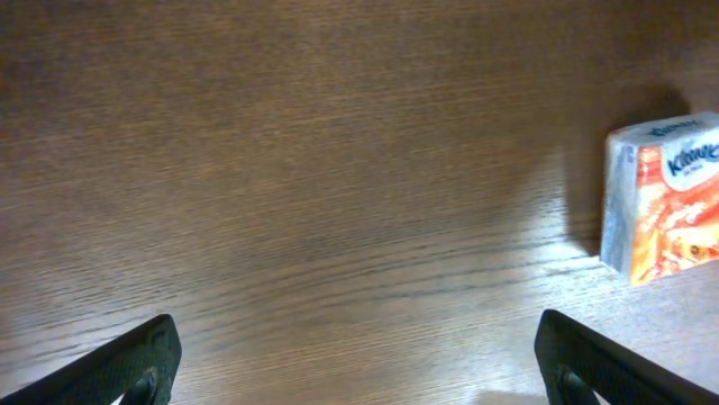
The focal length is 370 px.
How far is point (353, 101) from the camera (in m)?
0.155
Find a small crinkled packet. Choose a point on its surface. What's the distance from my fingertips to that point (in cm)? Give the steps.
Where the fingertips would meet: pixel (356, 332), depth ≈ 9.5 cm
Small crinkled packet: pixel (660, 228), depth ≈ 17.2 cm
Ahead = object depth - fingertip depth = 17.2 - 9.5 = 7.7 cm
Right of the fingertips ≈ 14.4 cm
Down from the fingertips ≈ -2.1 cm
Total distance = sqrt(ahead^2 + right^2 + down^2) = sqrt(7.7^2 + 14.4^2 + (-2.1)^2) = 16.5 cm
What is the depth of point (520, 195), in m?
0.184
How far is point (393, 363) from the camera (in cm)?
20.9
